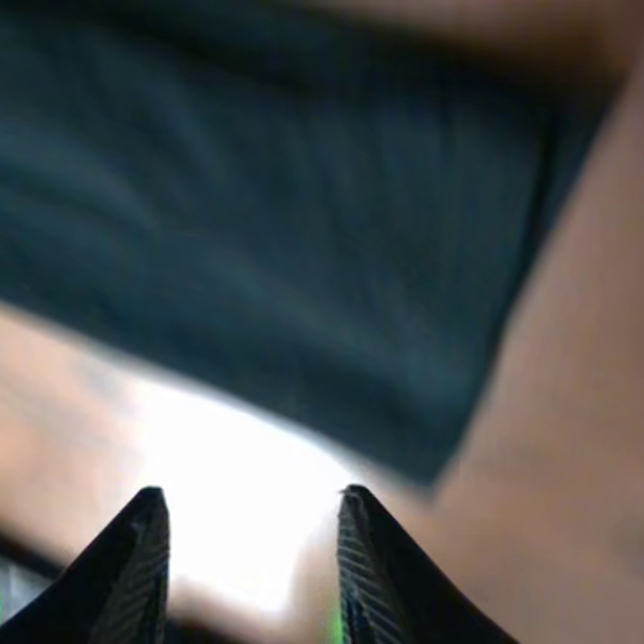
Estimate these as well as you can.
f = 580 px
1. Please tell me if, in the camera image, the end effector must shift up or down to be aimed at the black fabric seen at (213, 176).
up
2. need to line the fingers up with the black fabric seen at (213, 176), which way, left or right?
left
3. Is the gripper going to be short of the black fabric seen at (213, 176) even after moving 2 in in the direction it points?
yes
